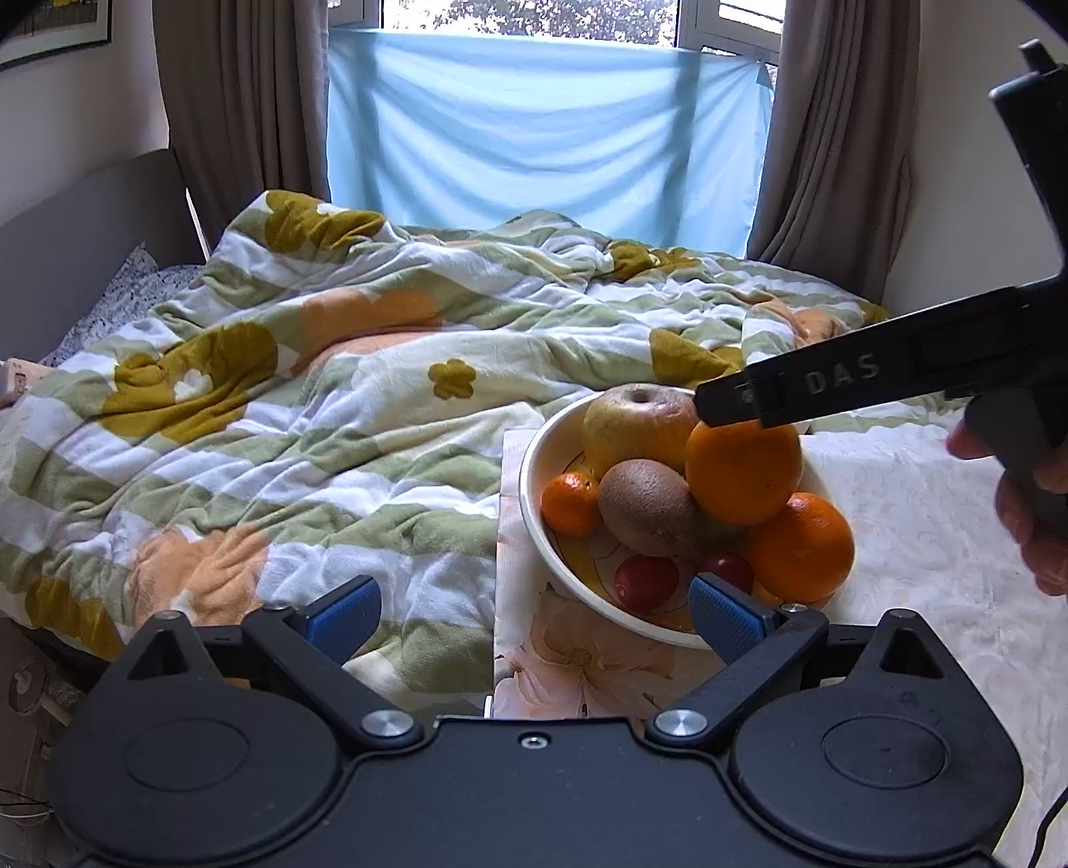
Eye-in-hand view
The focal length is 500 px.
Can you tell whether the kiwi is broader than 2 cm? Answer yes or no.
yes
Which is nearer to the camera, would you say: the rumpled flowered quilt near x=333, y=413 or the kiwi?
the kiwi
Estimate the camera's range to the cream bowl. Roughly is fine.
approximately 27 cm
What distance separates the wrinkled apple from the camera? Roughly is fine.
approximately 26 cm
From this vantage point, how far off is the top orange? Roughly is fine.
approximately 20 cm
So how far away from us is the pale floral cloth in this picture? Roughly is fine.
approximately 29 cm
